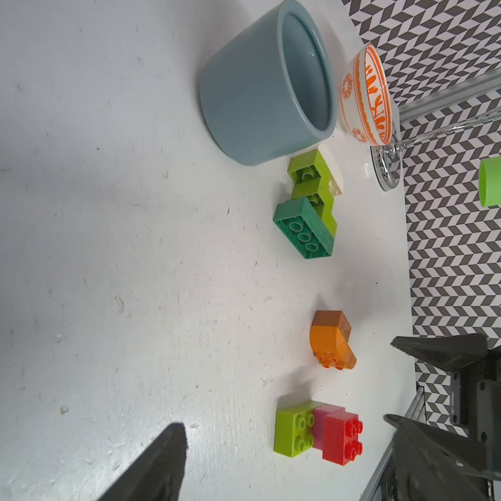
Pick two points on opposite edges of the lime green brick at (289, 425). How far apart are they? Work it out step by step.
Real size ≈ 3.4 cm
Opposite edges: (275, 422), (311, 431)
Size in pixels = √((311 − 275)² + (431 − 422)²) = 37 px
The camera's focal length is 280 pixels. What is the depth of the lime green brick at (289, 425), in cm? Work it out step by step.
Distance from the camera = focal length × real size / size in pixels = 280 × 3.4 / 37 = 25.7 cm
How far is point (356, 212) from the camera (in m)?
0.45
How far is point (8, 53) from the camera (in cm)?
11.9
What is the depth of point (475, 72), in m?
0.65
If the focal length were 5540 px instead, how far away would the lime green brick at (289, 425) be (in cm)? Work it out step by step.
Distance from the camera = focal length × real size / size in pixels = 5540 × 3.4 / 37 = 509.1 cm
